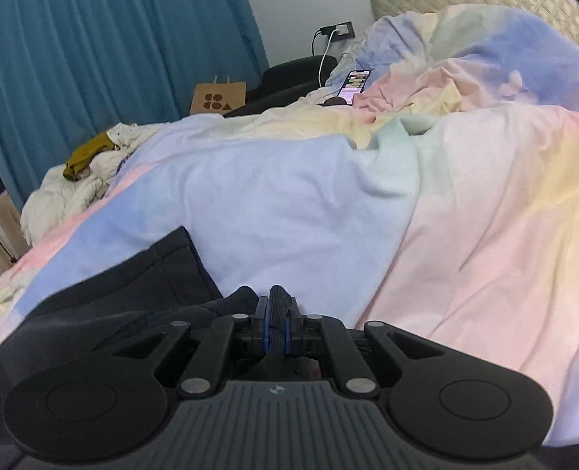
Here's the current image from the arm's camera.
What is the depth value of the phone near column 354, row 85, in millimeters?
672 millimeters
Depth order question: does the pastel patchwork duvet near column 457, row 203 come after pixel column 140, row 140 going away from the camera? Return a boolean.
false
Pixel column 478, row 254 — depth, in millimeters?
169 millimeters
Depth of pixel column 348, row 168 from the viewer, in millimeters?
171 millimeters
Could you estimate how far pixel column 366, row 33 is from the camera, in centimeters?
74.1 centimeters
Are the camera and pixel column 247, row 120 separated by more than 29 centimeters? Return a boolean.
true
